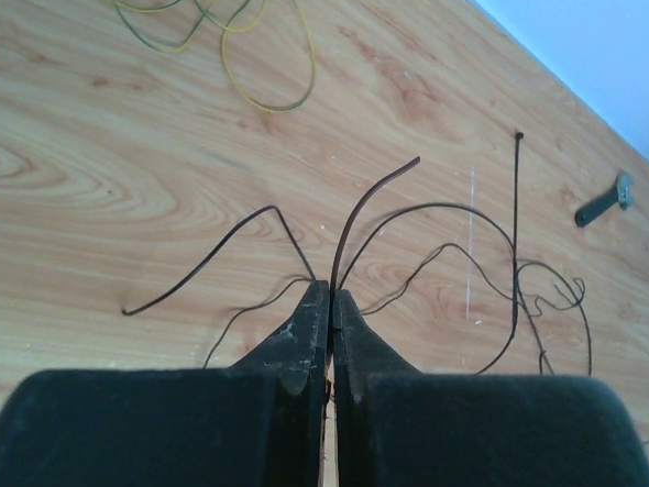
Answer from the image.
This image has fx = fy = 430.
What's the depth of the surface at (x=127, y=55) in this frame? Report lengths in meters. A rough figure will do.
0.28 m
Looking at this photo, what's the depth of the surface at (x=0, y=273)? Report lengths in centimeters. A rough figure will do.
24 cm
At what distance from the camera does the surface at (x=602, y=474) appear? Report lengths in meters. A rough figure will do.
0.03 m
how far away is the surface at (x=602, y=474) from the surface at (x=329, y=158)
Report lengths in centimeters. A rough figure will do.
35 cm
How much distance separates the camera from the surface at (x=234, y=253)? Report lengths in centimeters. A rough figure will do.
31 cm
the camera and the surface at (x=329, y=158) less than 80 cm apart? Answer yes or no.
Yes
